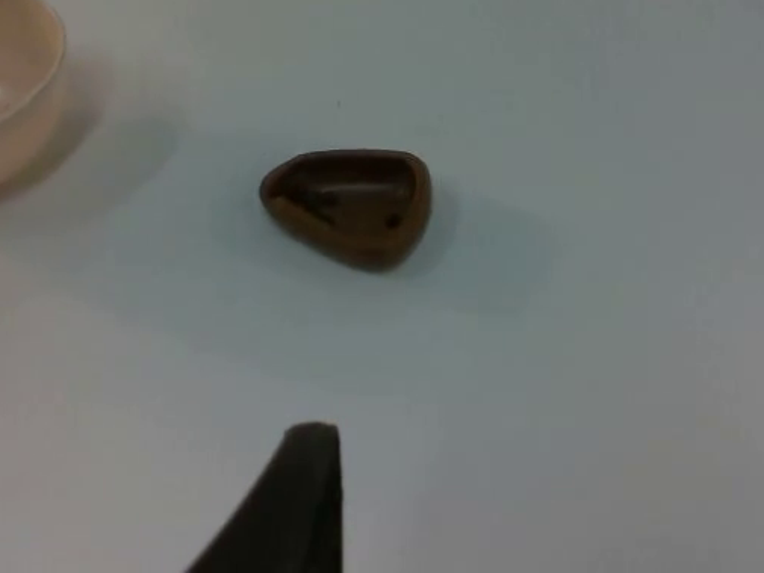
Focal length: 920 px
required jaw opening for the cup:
0.089 metres
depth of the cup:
0.511 metres
